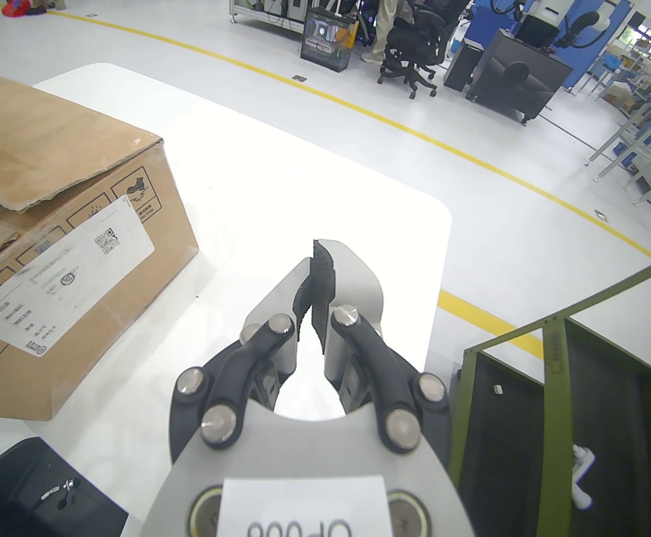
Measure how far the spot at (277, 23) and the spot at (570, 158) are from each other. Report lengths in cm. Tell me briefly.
The spot at (277, 23) and the spot at (570, 158) are 357.1 centimetres apart.
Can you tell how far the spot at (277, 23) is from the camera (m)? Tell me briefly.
In camera coordinates, the spot at (277, 23) has a depth of 2.620 metres.
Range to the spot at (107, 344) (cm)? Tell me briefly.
From the viewpoint of this photo, the spot at (107, 344) is 25.1 centimetres away.
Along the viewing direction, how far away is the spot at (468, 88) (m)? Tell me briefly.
Measured from the camera, the spot at (468, 88) is 2.760 metres away.
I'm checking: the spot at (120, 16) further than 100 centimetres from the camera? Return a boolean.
true
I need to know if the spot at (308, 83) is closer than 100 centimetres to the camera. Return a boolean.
false
